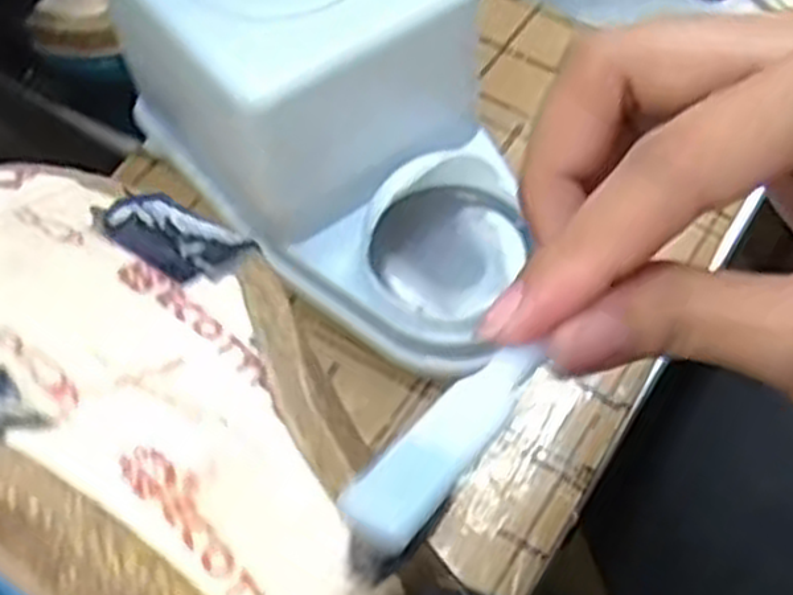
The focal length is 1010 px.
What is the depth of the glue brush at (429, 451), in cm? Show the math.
Opposite edges: (349, 552), (546, 356)
True size across the view ≈ 4.8 cm
Size in the image = √((546 - 349)² + (552 - 356)²) = 278 px
Depth = focal length × true size / size in the image = 1010 × 4.8 / 278 = 17.4 cm
